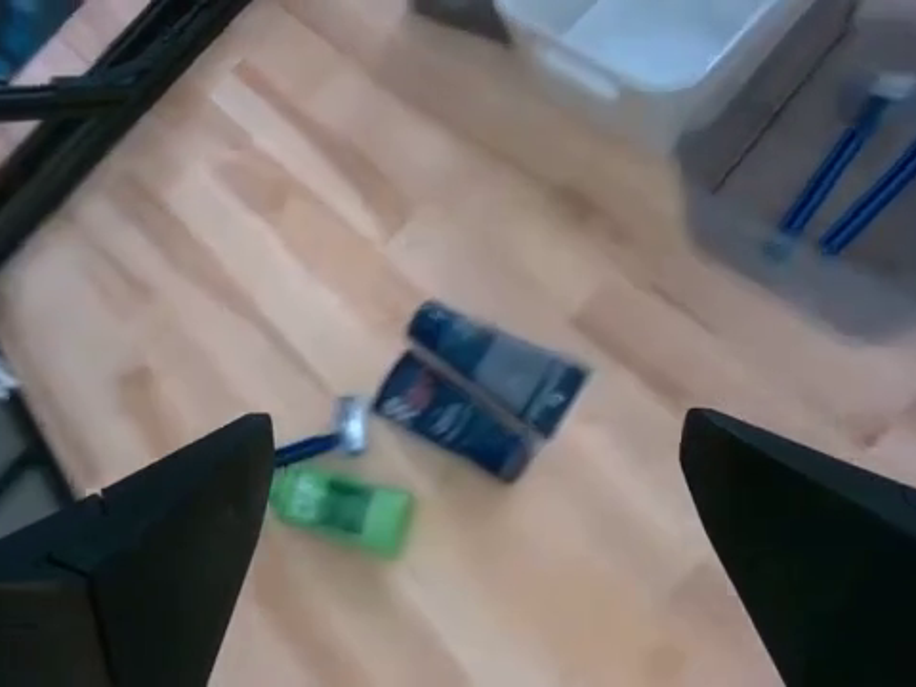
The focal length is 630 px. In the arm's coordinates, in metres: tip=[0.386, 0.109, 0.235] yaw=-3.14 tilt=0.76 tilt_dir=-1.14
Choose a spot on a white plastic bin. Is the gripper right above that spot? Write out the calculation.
White plastic bin: at (647, 60)
Going straight down, the gripper lands at: (628, 513)
Offset right in the picture ≈ 0.038 m
Offset up in the picture ≈ 0.278 m
Picture right, in the arm's axes = (cos(yaw), sin(yaw)) = (cos(-3.14), sin(-3.14)) = (-1.000, -0.002)
Picture up, in the arm's axes = (-sin(yaw), cos(yaw)) = (0.002, -1.000)
Move = offset right · picture right + offset up · picture up = 0.038 · (-1.000, -0.002) + 0.278 · (0.002, -1.000) = (-0.037, -0.278) m
New position = tip + move = (0.386, 0.109) + (-0.037, -0.278) = (0.349, -0.169) m
Length of the move = √((-0.037)² + (-0.278)²) = 0.280 m
Lined up (within 0.02 m)? 0.280 ≥ 0.02, so no
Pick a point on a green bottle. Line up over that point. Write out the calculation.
Green bottle: at (325, 502)
Going straight down, the gripper lands at: (628, 513)
Offset right in the picture ≈ -0.160 m
Offset up in the picture ≈ 0.007 m
Picture right, in the arm's axes = (cos(yaw), sin(yaw)) = (cos(-3.14), sin(-3.14)) = (-1.000, -0.002)
Picture up, in the arm's axes = (-sin(yaw), cos(yaw)) = (0.002, -1.000)
Move = offset right · picture right + offset up · picture up = -0.160 · (-1.000, -0.002) + 0.007 · (0.002, -1.000) = (0.160, -0.007) m
New position = tip + move = (0.386, 0.109) + (0.160, -0.007) = (0.546, 0.102) m
Length of the move = √(0.160² + (-0.007)²) = 0.160 m
Lined up before moving (within 0.02 m)? 0.160 ≥ 0.02, so no
